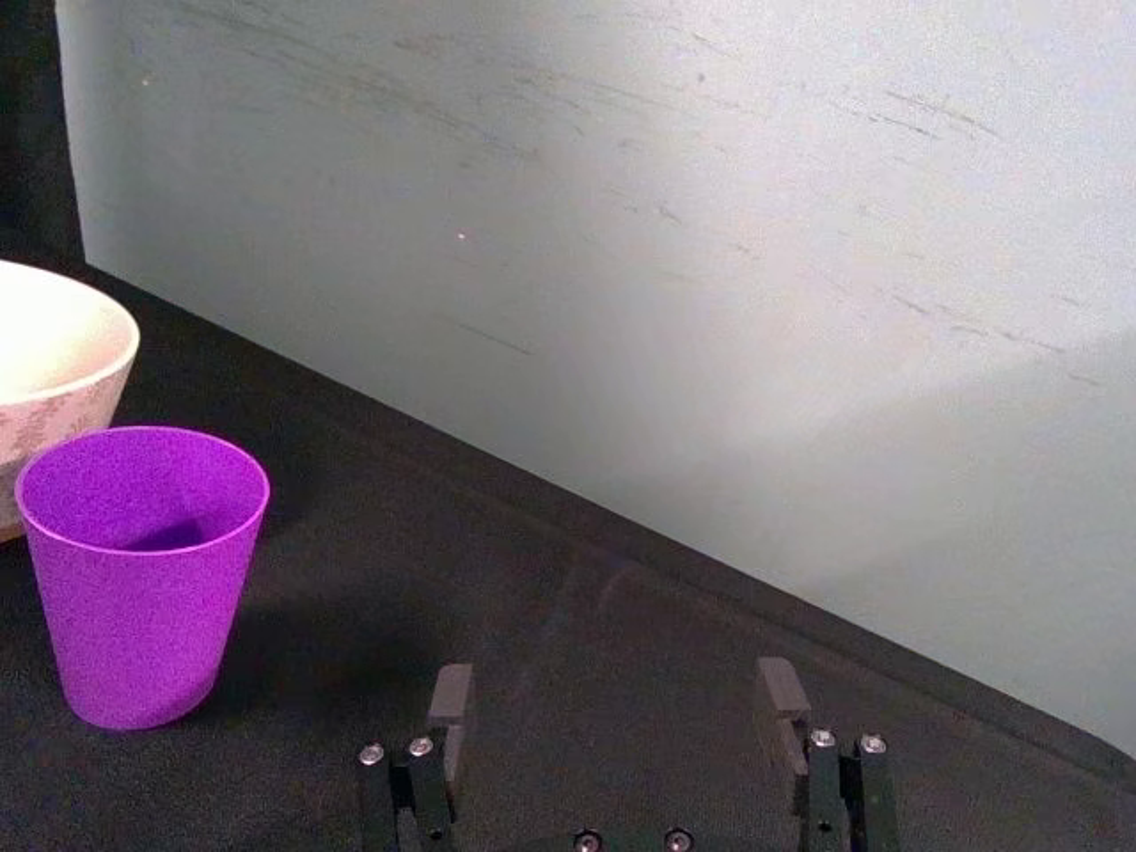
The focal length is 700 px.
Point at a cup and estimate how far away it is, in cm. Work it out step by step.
Pixel: (144, 515)
Endpoints: (127, 428), (194, 706)
Size in the image = sqrt((194 - 127)^2 + (706 - 428)^2) = 286 px
Real size: about 9.7 cm
Depth = focal length * real size / size in the image = 700 * 9.7 / 286 = 23.7 cm
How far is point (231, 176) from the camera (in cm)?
77.2
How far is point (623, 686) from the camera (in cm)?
31.8
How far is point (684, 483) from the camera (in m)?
0.734
